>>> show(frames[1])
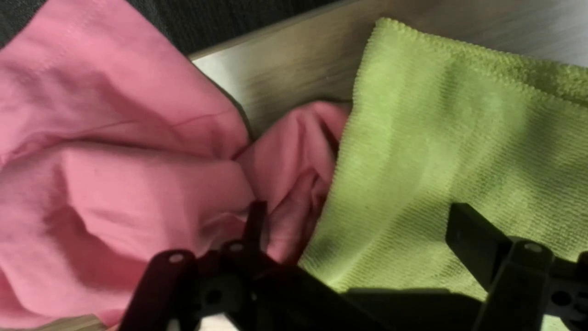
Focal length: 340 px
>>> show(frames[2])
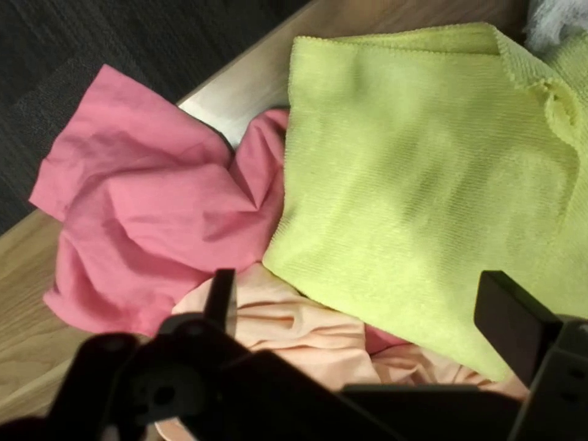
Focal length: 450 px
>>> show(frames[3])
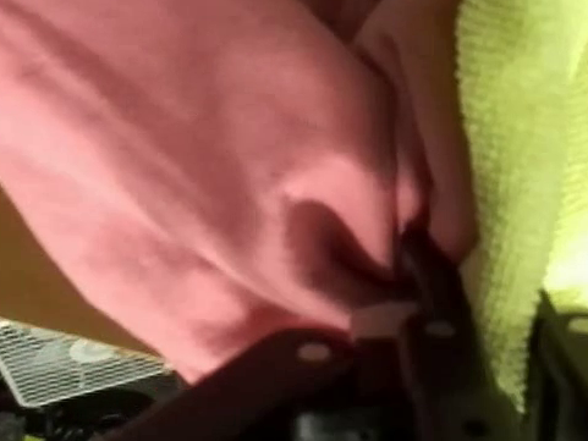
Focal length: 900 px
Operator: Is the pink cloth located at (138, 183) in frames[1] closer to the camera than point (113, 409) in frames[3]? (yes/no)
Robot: Yes
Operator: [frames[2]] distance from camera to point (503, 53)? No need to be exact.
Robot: About 22 cm
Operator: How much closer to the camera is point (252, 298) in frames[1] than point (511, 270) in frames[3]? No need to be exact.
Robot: 3 cm
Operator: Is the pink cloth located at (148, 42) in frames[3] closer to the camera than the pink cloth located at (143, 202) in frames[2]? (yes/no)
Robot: Yes
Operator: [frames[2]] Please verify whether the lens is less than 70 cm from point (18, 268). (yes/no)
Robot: Yes
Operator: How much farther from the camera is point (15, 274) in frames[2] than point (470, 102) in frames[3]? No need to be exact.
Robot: 20 cm
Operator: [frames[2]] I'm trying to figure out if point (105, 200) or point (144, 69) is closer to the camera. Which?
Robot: Point (105, 200)
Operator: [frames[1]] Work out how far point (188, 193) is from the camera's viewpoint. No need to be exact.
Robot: About 13 cm
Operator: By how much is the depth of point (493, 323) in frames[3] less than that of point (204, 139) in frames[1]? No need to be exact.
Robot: 3 cm
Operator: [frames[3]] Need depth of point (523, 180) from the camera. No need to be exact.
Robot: About 13 cm
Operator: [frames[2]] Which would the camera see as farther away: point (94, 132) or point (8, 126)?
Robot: Point (8, 126)
